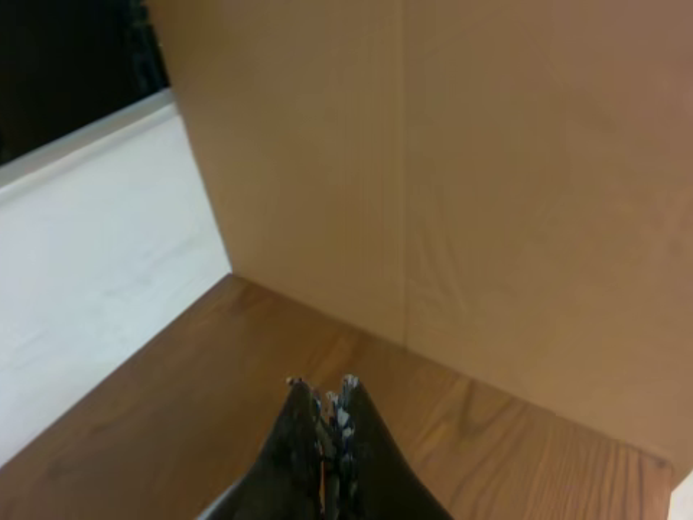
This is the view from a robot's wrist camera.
Query: Give me the direct distance from the surface at (197, 493) to the surface at (101, 191).
Result: 461mm.
Query: How far off is the surface at (686, 198) from whoever took this picture?
Result: 429mm.
Query: Work out which of the surface at (101, 191) and the surface at (240, 324) is closer to the camera.
Result: The surface at (101, 191).
Query: How far from the camera would you say the surface at (530, 48) is?
Result: 420mm.
Query: Depth to the surface at (328, 350), please.
Result: 826mm.
Query: What is the distance between the surface at (686, 198) and the surface at (240, 324), measured point to point?
Result: 708mm.
